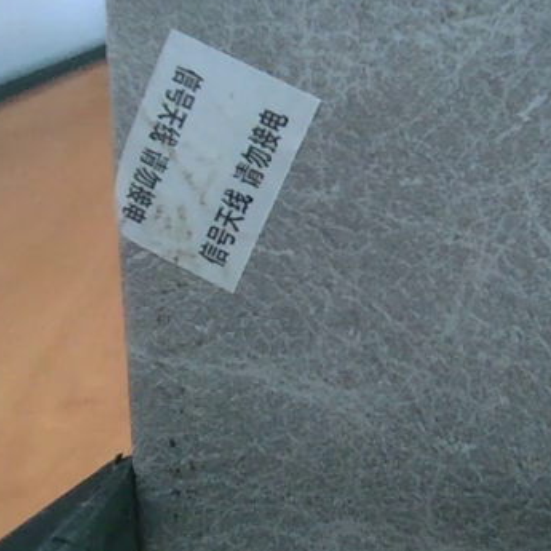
the white label breadth = 1.9 cm
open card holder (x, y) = Not in the image
